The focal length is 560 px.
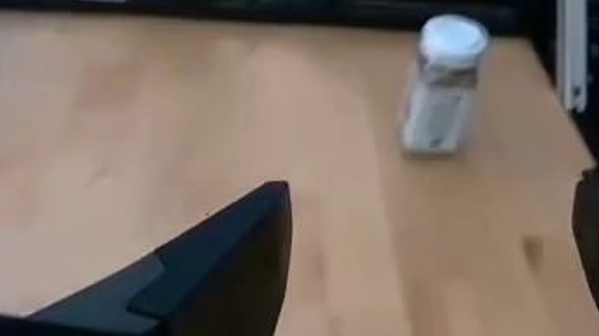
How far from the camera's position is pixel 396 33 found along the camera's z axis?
21.43 inches

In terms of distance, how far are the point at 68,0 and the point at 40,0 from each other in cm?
2.4

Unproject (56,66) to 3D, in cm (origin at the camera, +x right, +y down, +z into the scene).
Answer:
(-19.7, -8.4, 48.2)

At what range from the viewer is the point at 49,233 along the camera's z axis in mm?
377

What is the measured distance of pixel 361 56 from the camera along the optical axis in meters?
0.517

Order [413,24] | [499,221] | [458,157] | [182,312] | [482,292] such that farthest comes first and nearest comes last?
1. [413,24]
2. [458,157]
3. [499,221]
4. [482,292]
5. [182,312]

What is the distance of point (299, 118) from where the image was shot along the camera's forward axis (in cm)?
45.8

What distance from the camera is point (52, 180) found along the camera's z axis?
1.329 ft

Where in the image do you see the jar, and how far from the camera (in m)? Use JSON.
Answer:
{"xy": [446, 85], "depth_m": 0.376}

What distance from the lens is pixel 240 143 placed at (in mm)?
437

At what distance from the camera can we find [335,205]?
402 mm

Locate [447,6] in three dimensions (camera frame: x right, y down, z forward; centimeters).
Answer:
(15.6, -17.1, 56.5)

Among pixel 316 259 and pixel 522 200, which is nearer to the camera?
pixel 316 259

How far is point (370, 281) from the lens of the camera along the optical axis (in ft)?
1.191

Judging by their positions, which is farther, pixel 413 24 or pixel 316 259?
pixel 413 24

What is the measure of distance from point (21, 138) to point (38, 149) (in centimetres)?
1.7

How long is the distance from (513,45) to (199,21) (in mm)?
315

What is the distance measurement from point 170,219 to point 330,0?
26.1cm
